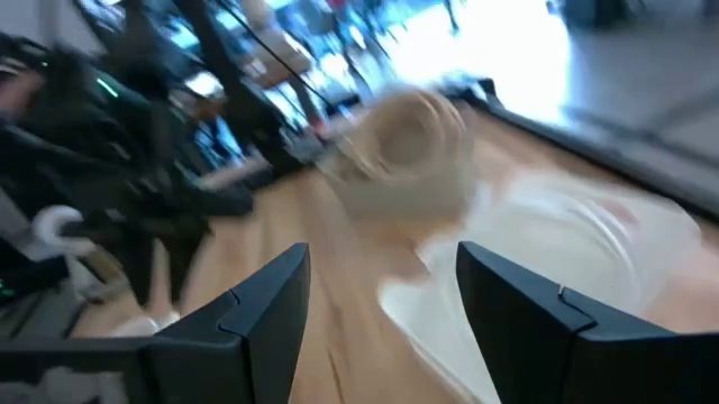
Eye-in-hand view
The z-distance from the camera to point (326, 369) is 1 foot.
The z-distance from the camera to point (573, 46) is 9 feet.
The z-distance from the camera to point (563, 86) is 8 feet.
The z-distance from the camera to point (493, 20) is 12 feet.
The z-distance from the camera to point (26, 304) is 2 feet.
The z-distance from the camera to point (676, 47) is 8 feet.
The camera is separated from point (96, 111) by 1 foot.
